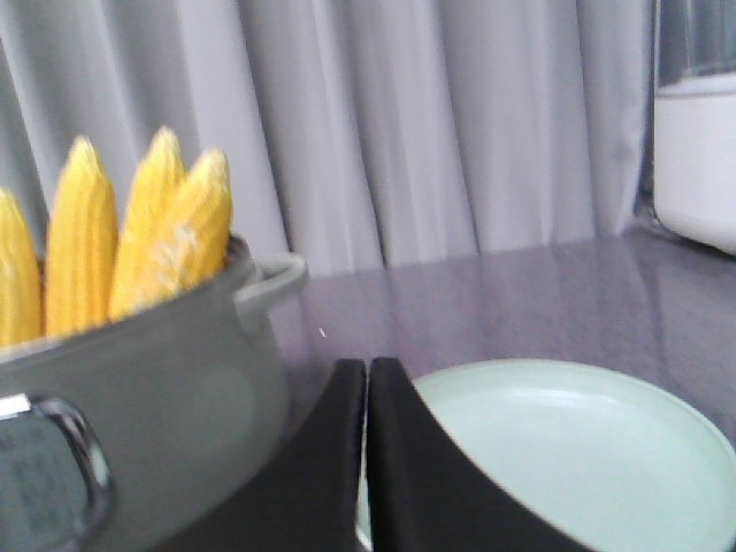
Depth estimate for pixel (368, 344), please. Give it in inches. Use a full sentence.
As far as I can tell, pixel (368, 344) is 21.4 inches from the camera.
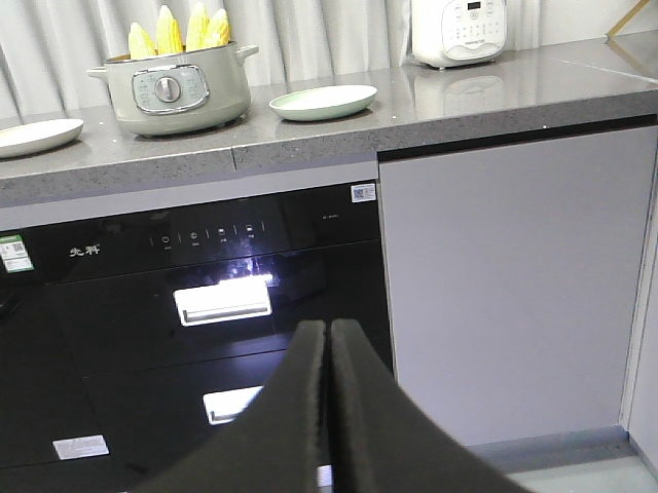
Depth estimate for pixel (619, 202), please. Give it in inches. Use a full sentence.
As far as I can tell, pixel (619, 202) is 34.7 inches from the camera.
